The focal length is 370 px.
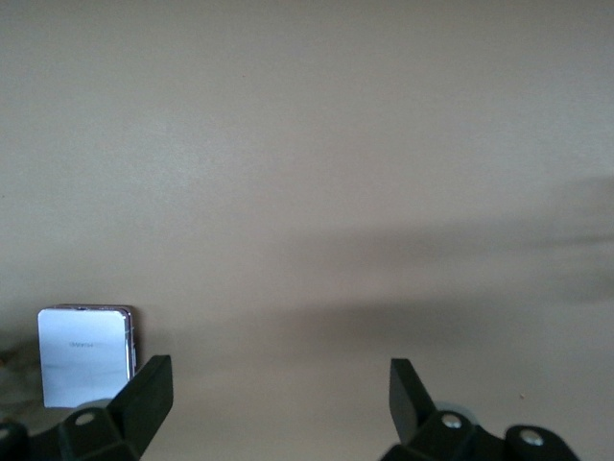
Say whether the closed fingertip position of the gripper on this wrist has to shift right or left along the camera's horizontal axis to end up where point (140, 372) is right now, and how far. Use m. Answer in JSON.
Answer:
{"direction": "left", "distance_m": 0.050}

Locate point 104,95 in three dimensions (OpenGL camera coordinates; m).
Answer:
(-0.166, 0.110, -0.298)

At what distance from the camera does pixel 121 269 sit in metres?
0.31

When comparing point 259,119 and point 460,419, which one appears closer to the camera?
point 460,419

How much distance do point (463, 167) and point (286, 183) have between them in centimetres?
14.5

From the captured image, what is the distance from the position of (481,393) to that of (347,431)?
12.0 cm

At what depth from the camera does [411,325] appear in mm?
313

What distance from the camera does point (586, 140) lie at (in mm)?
298

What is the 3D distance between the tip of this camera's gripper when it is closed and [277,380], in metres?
0.17

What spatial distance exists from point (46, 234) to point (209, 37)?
0.694ft

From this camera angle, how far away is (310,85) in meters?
0.30

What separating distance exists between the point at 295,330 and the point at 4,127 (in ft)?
0.96

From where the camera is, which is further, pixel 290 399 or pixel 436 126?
pixel 290 399

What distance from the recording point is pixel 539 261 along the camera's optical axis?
0.31 meters

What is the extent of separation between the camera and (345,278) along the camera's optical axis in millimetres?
310

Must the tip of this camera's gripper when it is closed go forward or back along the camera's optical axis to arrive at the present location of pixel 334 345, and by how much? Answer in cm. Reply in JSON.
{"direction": "forward", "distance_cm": 15.1}

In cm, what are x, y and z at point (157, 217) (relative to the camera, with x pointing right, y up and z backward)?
(-12.6, 1.2, -30.6)

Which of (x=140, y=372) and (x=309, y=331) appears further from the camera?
(x=309, y=331)

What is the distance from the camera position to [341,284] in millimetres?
310

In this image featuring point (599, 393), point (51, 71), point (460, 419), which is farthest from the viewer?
point (599, 393)

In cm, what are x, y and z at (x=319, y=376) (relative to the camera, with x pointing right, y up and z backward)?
(0.9, -12.4, -31.8)

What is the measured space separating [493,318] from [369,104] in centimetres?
20.6

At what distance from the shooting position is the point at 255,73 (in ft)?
0.97

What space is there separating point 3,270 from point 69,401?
124mm

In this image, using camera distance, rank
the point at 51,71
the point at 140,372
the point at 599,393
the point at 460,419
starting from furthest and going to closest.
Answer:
the point at 599,393, the point at 51,71, the point at 140,372, the point at 460,419

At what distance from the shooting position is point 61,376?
0.990 ft

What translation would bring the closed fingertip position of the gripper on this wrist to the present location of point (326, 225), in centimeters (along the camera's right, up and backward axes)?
(2.5, 6.5, -14.2)
